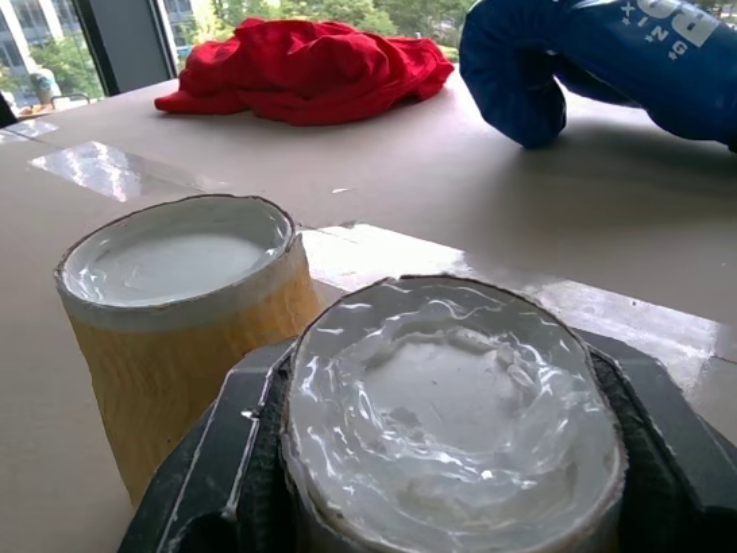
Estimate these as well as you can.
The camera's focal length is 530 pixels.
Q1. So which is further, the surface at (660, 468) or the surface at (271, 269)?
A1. the surface at (271, 269)

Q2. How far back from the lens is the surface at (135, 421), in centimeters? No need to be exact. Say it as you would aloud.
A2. eleven centimetres

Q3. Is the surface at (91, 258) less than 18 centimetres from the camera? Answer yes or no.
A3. yes

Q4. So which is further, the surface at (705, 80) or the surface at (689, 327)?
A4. the surface at (705, 80)

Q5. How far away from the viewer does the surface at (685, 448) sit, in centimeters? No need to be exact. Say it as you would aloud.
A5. six centimetres

